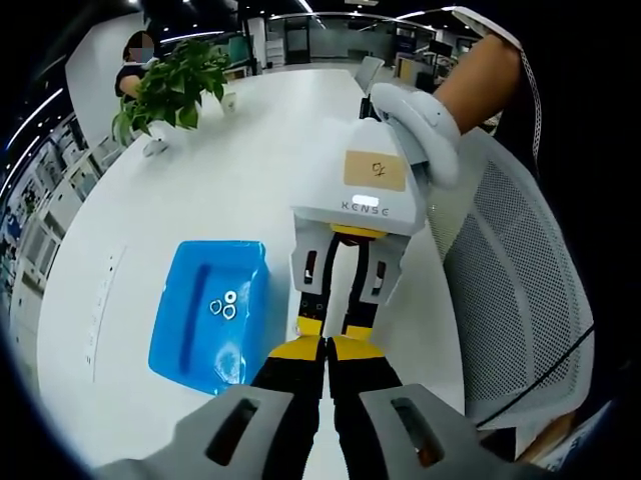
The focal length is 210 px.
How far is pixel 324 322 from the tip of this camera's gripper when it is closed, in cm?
4.7

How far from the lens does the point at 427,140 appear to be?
0.248ft

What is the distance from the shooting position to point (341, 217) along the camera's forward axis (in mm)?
87

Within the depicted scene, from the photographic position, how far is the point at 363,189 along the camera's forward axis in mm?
81

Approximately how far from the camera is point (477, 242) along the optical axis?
260 mm

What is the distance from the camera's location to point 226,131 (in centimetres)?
52.6

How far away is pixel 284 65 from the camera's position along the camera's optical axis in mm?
4738

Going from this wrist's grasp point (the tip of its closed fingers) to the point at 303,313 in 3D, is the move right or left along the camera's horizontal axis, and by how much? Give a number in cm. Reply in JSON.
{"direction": "left", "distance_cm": 2.0}

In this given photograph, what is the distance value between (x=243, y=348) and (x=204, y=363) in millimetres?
85

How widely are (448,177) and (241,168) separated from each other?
0.410 m

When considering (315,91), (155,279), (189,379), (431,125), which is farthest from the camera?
(315,91)

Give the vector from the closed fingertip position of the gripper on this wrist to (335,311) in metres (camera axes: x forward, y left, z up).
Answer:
(0.117, -0.008, -0.023)

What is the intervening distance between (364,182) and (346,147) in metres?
0.018

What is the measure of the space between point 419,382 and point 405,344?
0.050 meters

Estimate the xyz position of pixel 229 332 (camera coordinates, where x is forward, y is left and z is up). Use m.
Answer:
(0.212, 0.111, -0.107)

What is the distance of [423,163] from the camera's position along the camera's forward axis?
0.298 feet

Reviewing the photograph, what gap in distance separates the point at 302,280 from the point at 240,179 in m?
0.303

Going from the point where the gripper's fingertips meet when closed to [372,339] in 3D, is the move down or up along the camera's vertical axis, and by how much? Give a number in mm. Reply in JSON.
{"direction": "down", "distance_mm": 51}

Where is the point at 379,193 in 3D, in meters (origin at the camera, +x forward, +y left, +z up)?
(0.080, -0.021, 0.019)

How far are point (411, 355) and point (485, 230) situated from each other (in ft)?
0.677

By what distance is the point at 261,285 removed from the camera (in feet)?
0.730

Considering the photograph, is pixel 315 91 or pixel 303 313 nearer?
pixel 303 313

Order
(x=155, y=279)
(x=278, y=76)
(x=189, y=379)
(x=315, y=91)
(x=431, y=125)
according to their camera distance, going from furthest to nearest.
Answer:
(x=278, y=76), (x=315, y=91), (x=155, y=279), (x=189, y=379), (x=431, y=125)

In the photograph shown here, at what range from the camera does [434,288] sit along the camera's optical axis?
0.245 metres

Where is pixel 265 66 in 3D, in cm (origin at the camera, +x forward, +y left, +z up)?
(475.0, 184.9, 546.1)

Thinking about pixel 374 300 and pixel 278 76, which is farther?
pixel 278 76

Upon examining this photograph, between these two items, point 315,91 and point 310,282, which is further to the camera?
point 315,91
